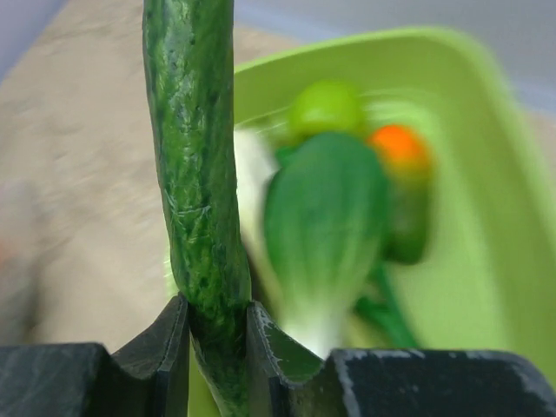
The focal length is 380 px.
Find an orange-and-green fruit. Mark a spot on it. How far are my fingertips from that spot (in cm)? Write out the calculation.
Where the fingertips would meet: at (219, 306), depth ≈ 14.6 cm
Orange-and-green fruit: at (404, 154), depth ≈ 31.7 cm
Ahead = object depth - fingertip depth = 31.7 - 14.6 = 17.1 cm
Right of the fingertips ≈ 15.3 cm
Down from the fingertips ≈ -8.6 cm
Total distance = √(ahead² + right² + down²) = √(17.1² + 15.3² + (-8.6)²) = 24.5 cm
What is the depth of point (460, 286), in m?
0.316
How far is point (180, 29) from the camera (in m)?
0.101
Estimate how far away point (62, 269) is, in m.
0.439
